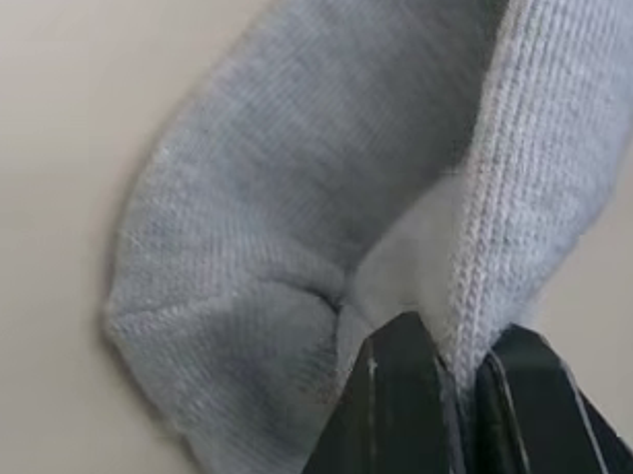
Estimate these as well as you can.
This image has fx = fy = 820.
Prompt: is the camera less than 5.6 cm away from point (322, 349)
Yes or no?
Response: No.

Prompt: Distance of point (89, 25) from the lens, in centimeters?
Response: 11.4 cm.

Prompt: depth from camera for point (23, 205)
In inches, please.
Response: 4.1 in.

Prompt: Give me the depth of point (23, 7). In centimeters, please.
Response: 11.0 cm.

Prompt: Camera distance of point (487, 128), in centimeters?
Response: 8.8 cm.

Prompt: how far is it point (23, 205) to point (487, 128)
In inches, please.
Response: 2.3 in.

